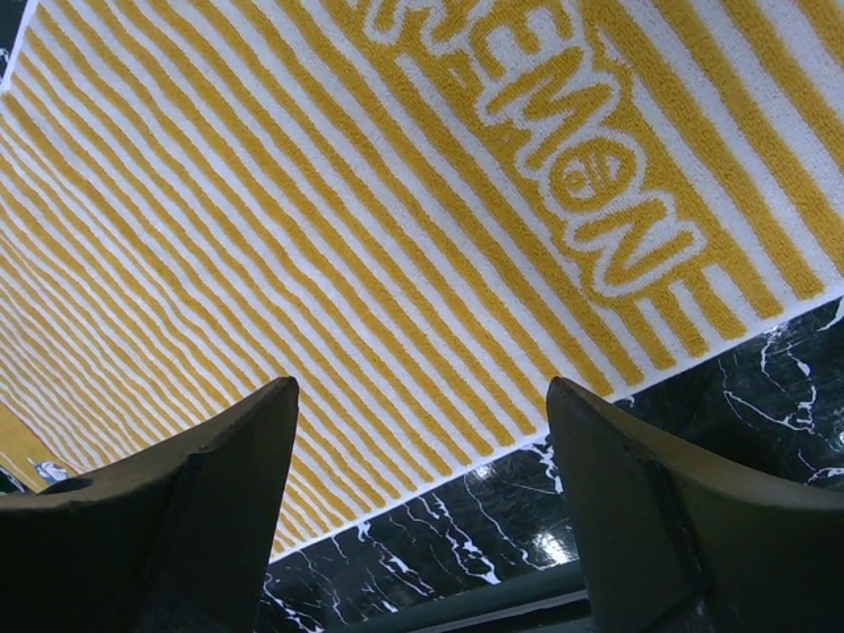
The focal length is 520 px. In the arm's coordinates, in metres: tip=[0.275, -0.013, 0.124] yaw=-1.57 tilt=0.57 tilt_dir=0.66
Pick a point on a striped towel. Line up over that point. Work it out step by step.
Striped towel: pixel (417, 207)
Going straight down, the gripper lands at: (508, 271)
Gap right in the picture ≈ -0.045 m
Gap up in the picture ≈ 0.027 m
Picture right, in the arm's axes = (cos(yaw), sin(yaw)) = (cos(-1.57), sin(-1.57)) = (0.001, -1.000)
Picture up, in the arm's axes = (-sin(yaw), cos(yaw)) = (1.000, 0.001)
Move = gap right * picture right + gap up * picture up = -0.045 * (0.001, -1.000) + 0.027 * (1.000, 0.001) = (0.027, 0.045) m
Goal = tip + move = (0.275, -0.013) + (0.027, 0.045) = (0.302, 0.032) m
Length of the move = sqrt(0.027^2 + 0.045^2) = 0.052 m
Lined up already (within 0.02 m)? 0.052 >= 0.02, so no
